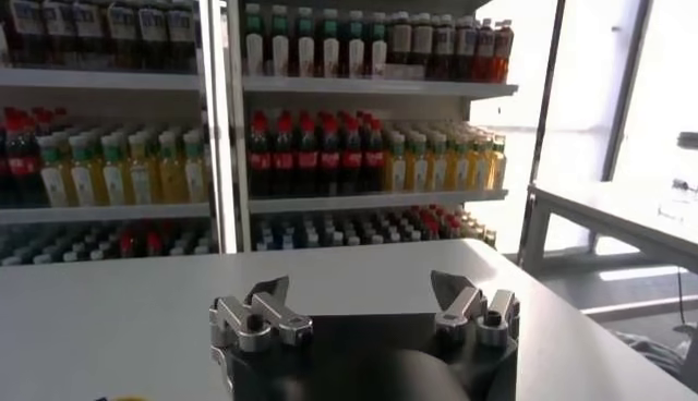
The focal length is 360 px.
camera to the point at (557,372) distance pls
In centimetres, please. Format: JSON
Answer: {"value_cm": 35.2}
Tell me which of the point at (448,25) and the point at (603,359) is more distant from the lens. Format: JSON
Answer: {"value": "point at (448,25)"}
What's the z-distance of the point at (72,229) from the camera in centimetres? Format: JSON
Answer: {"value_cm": 120.0}
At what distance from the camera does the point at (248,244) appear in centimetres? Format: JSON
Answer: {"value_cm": 108.3}
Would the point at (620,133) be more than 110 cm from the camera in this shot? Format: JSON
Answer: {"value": true}
